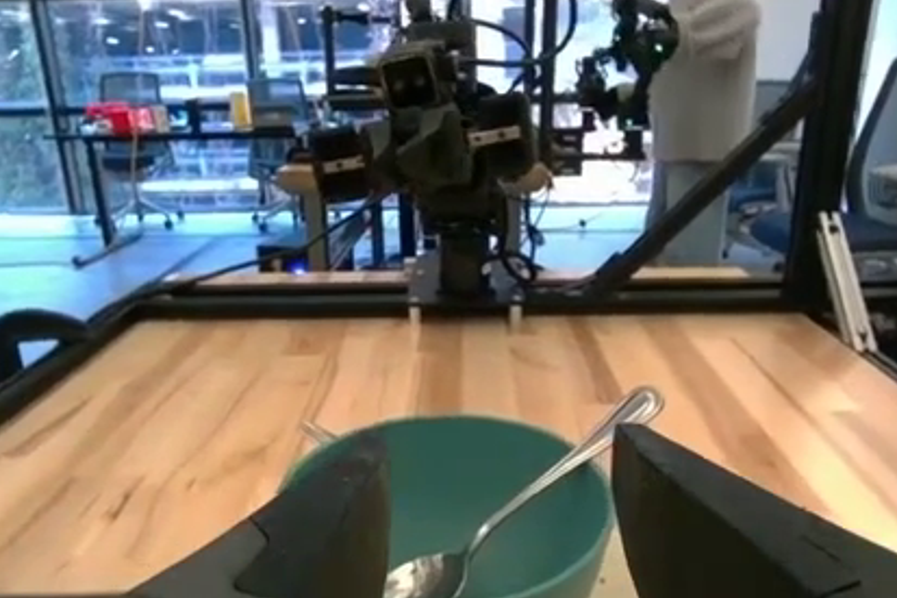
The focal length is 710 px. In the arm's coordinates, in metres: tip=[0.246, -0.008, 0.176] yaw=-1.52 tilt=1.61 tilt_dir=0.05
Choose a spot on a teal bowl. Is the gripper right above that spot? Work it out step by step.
Teal bowl: at (465, 459)
Going straight down, the gripper lands: below the picture
Gap right in the picture: about 0.006 m
Gap up in the picture: about 0.239 m
Picture right, in the arm's axes = (cos(yaw), sin(yaw)) = (cos(-1.52), sin(-1.52)) = (0.051, -0.999)
Picture up, in the arm's axes = (-sin(yaw), cos(yaw)) = (0.999, 0.051)
Move = gap right * picture right + gap up * picture up = 0.006 * (0.051, -0.999) + 0.239 * (0.999, 0.051) = (0.239, 0.006) m
Target = tip + move = (0.246, -0.008) + (0.239, 0.006) = (0.485, -0.002) m
Distance to move = sqrt(0.239^2 + 0.006^2) = 0.239 m
Lined up (within 0.02 m)? 0.239 >= 0.02, so no
